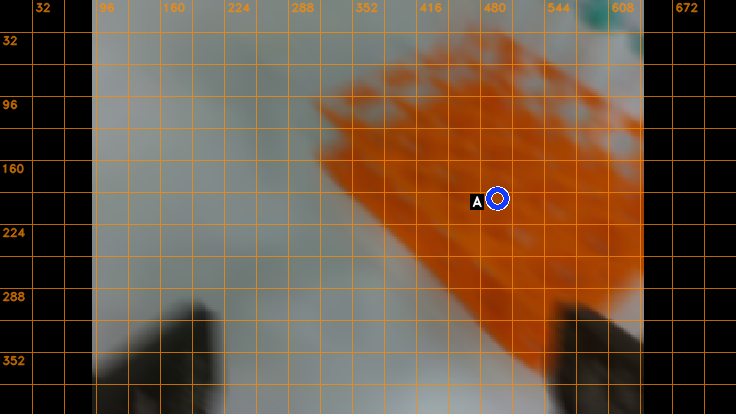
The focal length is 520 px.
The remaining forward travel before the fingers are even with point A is 192 millimeters.
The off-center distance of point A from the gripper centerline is 80 millimeters to the right.
